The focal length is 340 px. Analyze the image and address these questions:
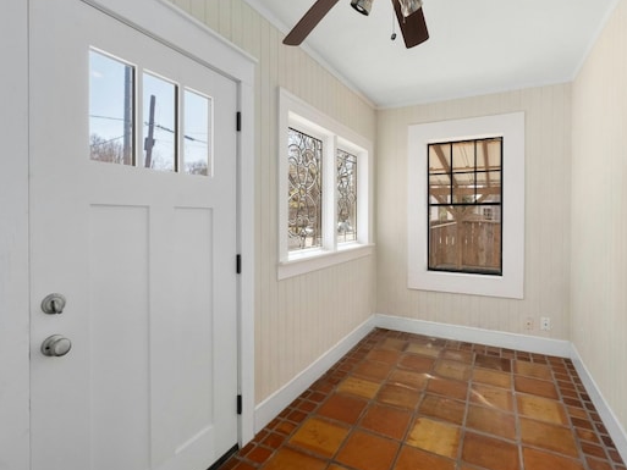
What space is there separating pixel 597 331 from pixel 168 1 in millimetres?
3187

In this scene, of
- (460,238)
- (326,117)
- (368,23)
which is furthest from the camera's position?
(460,238)

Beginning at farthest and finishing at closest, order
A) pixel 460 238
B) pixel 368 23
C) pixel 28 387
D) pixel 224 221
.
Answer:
1. pixel 460 238
2. pixel 368 23
3. pixel 224 221
4. pixel 28 387

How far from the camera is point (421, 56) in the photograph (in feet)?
8.75

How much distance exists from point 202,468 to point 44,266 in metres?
1.27

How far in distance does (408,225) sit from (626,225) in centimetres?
213

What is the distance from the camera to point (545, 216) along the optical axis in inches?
124

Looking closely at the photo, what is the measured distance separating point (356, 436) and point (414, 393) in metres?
0.68

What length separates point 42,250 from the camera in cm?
116

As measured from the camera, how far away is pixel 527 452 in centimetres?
187

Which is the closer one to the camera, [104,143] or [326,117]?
[104,143]

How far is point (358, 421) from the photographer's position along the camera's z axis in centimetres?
220

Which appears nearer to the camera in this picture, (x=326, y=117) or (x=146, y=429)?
(x=146, y=429)

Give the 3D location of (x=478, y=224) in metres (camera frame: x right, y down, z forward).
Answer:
(1.78, -0.12, 3.56)

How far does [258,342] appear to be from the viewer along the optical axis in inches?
83.6

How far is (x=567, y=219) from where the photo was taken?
10.0 ft

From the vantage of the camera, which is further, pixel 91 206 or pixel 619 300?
pixel 619 300

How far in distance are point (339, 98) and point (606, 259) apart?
93.2 inches

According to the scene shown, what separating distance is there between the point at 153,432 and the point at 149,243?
83 cm

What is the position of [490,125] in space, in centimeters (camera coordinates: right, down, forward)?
(180, -112, 333)

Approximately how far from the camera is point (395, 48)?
2539 millimetres

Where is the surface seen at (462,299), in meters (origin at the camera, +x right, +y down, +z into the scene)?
(1.60, 0.69, 3.55)

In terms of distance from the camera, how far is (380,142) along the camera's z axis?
3.93 metres
